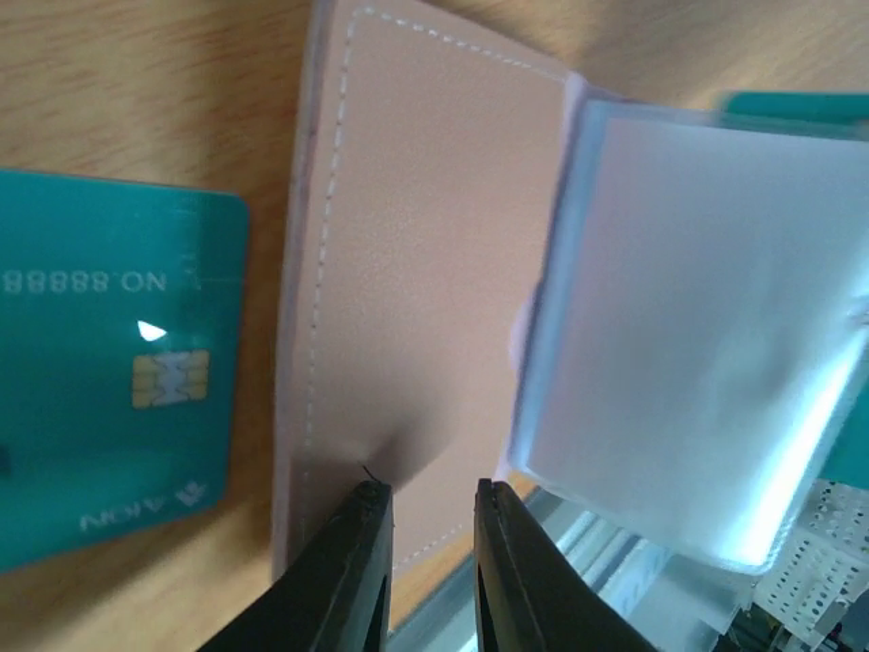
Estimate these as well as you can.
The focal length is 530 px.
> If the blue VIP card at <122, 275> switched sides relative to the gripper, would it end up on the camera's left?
No
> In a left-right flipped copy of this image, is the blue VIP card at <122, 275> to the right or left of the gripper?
Right
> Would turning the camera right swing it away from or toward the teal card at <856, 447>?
Toward
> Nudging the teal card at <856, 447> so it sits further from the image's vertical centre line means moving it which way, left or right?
Right
